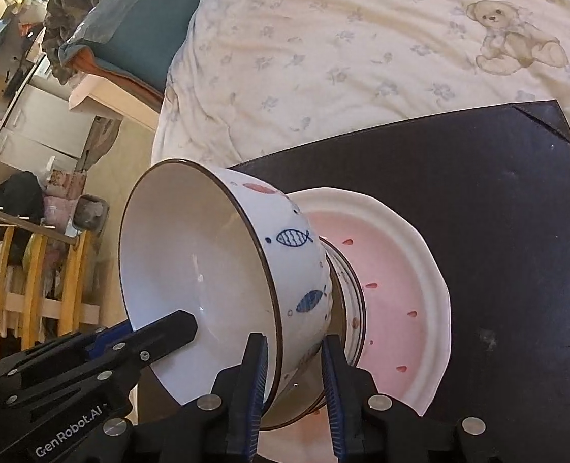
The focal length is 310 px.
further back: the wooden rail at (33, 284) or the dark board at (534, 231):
The wooden rail.
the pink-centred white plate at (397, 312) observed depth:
7.5 inches.
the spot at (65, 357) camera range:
5.3 inches.
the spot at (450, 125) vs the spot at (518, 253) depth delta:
2.3 inches.
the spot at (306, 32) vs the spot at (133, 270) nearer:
The spot at (133, 270).
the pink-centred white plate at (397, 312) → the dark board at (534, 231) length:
4.8 inches.
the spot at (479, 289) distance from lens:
7.3 inches.
